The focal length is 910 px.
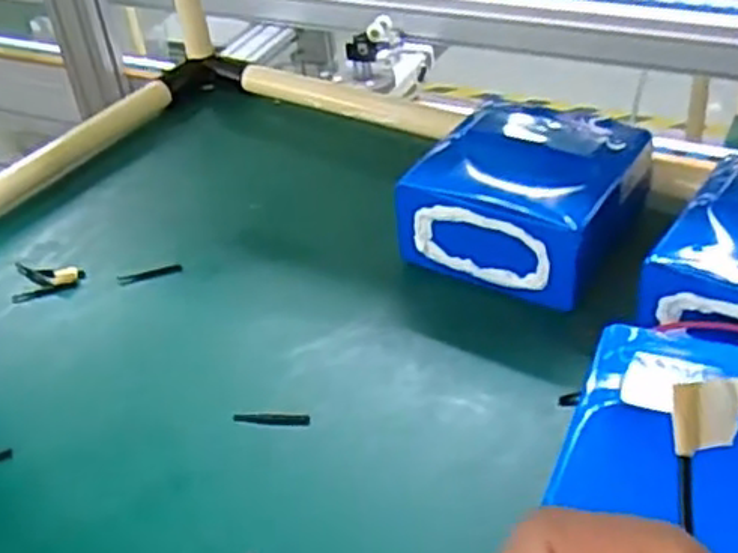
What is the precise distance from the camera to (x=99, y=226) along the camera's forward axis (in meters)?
0.755

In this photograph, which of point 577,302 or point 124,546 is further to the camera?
point 577,302

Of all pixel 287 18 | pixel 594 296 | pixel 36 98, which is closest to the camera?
pixel 594 296

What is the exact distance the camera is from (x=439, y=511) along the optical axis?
533 mm

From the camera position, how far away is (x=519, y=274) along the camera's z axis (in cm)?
63.0

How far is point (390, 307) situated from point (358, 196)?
123 mm

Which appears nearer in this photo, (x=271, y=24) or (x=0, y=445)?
(x=0, y=445)

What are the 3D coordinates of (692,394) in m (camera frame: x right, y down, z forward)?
(0.086, 0.032, 0.246)

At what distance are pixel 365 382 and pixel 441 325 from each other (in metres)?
0.074

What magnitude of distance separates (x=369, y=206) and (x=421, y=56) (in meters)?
0.772

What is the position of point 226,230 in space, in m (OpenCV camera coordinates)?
(-0.116, -0.037, 0.740)

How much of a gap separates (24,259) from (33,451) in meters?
0.202

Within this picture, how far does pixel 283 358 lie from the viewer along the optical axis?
0.630m

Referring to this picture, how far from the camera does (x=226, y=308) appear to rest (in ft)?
2.235

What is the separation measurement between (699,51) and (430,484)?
1.046 metres

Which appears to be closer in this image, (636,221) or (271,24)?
(636,221)

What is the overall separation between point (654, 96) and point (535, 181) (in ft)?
5.691

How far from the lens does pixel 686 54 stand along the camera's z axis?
1371 millimetres

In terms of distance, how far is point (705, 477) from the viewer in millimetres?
448

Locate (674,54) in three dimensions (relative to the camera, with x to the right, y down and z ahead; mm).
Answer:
(462, -336, 1391)

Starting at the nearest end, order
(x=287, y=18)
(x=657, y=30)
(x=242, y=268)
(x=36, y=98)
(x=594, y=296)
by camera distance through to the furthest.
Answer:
(x=594, y=296), (x=242, y=268), (x=657, y=30), (x=287, y=18), (x=36, y=98)

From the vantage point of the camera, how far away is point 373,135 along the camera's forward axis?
2.602 feet

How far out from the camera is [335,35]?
5.248 ft
